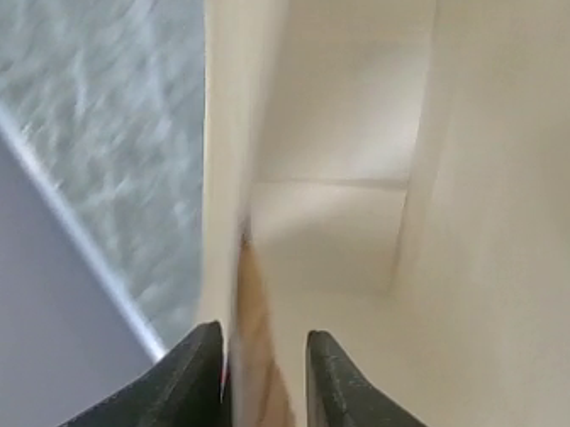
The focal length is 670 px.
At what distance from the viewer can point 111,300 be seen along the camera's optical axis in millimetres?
439

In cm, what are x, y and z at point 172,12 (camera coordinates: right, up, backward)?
(-6.0, 10.7, -36.3)

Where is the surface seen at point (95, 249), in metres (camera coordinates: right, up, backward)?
(-0.119, -0.023, -0.420)

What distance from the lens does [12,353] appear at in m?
0.36

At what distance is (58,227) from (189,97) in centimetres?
12.8

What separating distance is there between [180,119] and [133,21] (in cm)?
5.8

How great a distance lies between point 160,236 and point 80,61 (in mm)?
109

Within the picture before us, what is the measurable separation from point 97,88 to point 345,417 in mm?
329

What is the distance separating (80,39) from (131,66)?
0.03m

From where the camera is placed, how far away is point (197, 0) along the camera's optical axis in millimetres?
358

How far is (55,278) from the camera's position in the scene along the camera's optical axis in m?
0.42

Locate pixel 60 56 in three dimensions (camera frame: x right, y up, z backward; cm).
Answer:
(-12.7, 8.8, -38.2)

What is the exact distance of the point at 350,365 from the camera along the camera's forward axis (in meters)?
0.12

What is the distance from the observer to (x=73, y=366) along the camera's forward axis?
1.306ft

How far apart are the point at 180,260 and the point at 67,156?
0.09 meters

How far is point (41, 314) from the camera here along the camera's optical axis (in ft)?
1.29

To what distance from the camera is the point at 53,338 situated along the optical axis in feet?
1.29

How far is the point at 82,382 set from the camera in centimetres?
39.8
